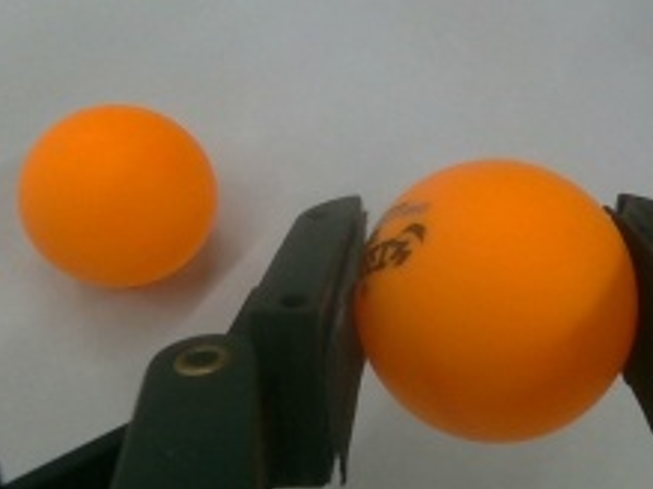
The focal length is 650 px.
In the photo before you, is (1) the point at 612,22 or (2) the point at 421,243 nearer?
(2) the point at 421,243

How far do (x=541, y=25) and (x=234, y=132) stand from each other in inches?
4.83

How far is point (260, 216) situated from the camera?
17.6cm

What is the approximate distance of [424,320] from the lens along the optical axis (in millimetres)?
70

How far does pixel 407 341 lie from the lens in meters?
0.07

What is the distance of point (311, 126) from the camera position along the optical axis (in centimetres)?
19.2

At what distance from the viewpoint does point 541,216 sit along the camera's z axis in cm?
6.9

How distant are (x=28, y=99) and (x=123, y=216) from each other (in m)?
0.07

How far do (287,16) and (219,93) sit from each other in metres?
0.04

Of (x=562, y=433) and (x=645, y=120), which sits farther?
(x=645, y=120)

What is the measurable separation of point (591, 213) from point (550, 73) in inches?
6.31

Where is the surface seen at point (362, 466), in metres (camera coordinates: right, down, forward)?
(0.009, 0.050, 0.150)

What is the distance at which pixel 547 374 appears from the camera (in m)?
0.07

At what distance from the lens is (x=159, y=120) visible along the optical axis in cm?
14.6

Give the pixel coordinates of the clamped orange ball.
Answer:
(490,299)

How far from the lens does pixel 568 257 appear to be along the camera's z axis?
0.223ft

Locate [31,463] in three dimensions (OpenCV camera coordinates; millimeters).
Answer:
(-59, 44, 144)

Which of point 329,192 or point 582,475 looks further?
point 329,192
